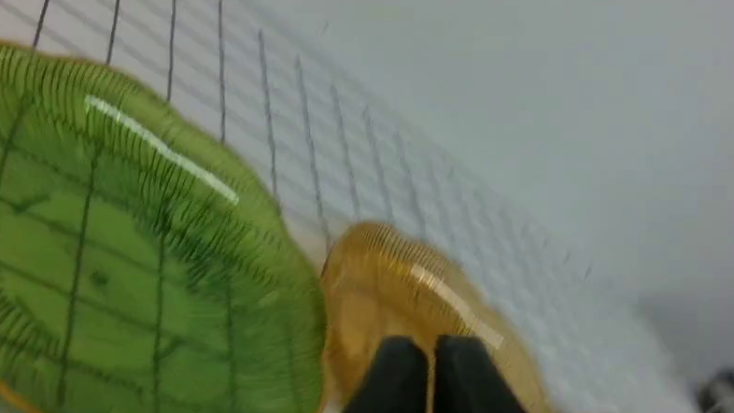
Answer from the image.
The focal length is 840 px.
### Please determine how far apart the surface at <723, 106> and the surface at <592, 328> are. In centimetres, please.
32.0 centimetres.

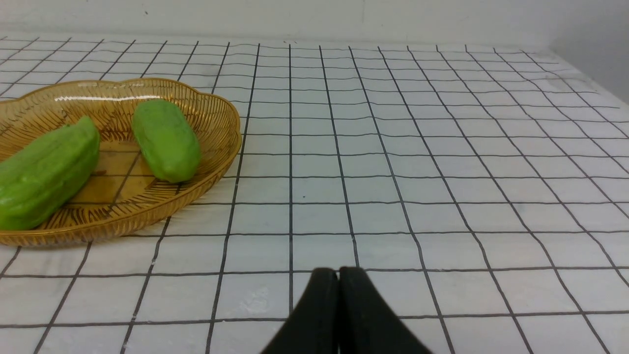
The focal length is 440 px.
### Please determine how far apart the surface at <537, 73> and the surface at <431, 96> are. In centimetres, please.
20.7 centimetres.

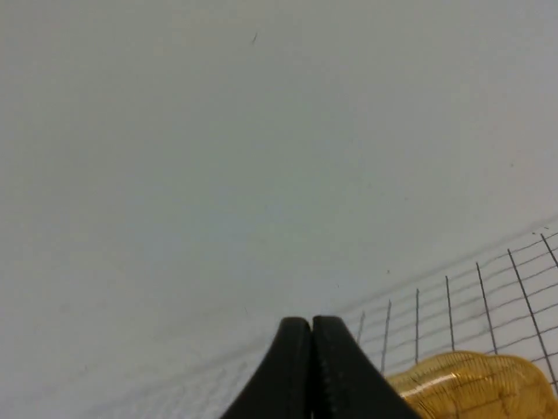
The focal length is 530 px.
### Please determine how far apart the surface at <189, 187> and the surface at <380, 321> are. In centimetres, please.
36.9 centimetres.

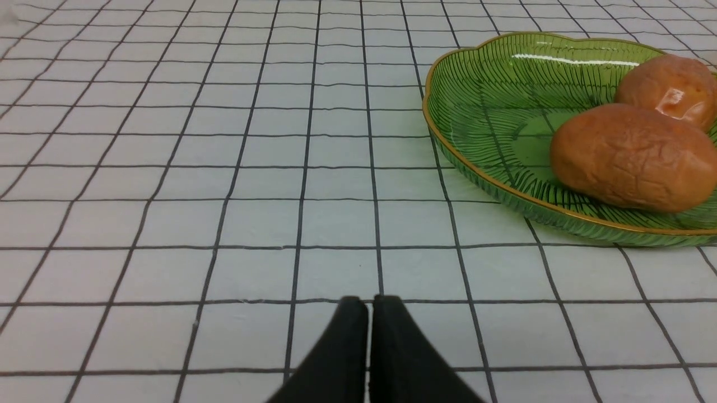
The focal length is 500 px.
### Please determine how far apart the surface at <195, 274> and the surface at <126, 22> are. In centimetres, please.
36.1 centimetres.

